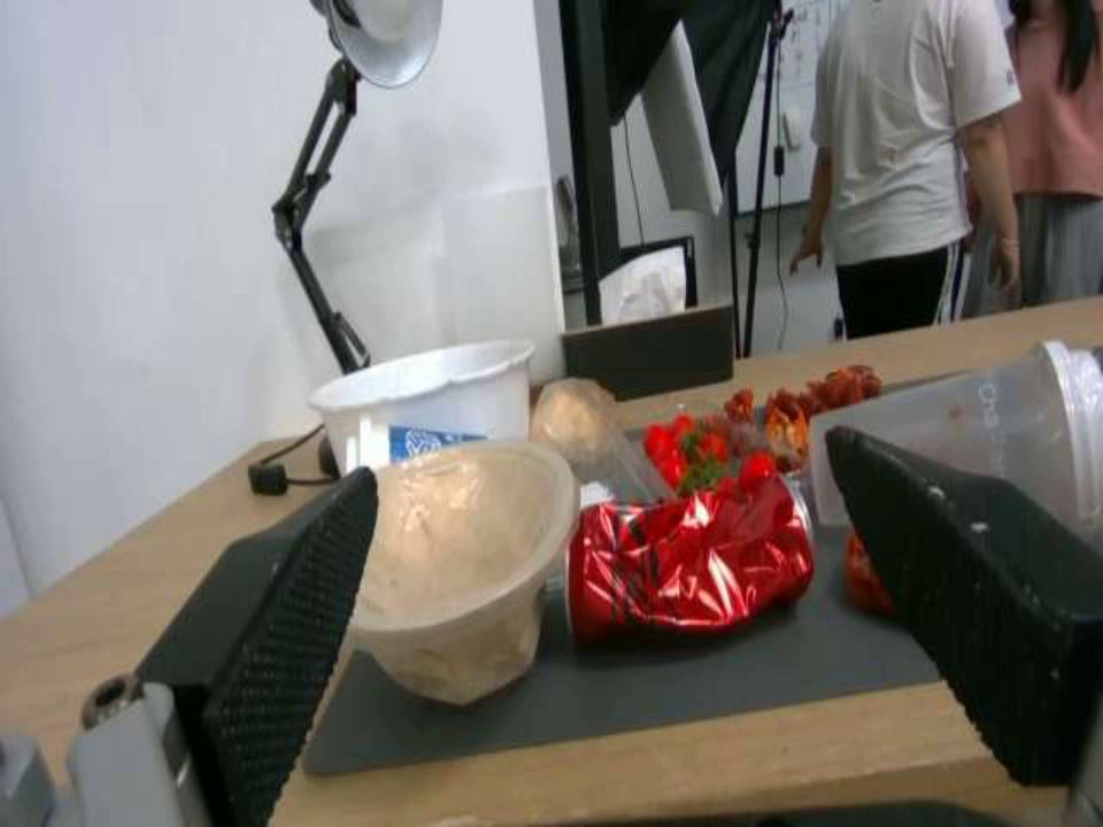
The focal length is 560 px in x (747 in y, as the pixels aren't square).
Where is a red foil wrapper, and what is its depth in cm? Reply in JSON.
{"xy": [699, 564], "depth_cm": 30.2}
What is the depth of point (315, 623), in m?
0.09
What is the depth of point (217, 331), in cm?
85.8
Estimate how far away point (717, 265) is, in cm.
282.4
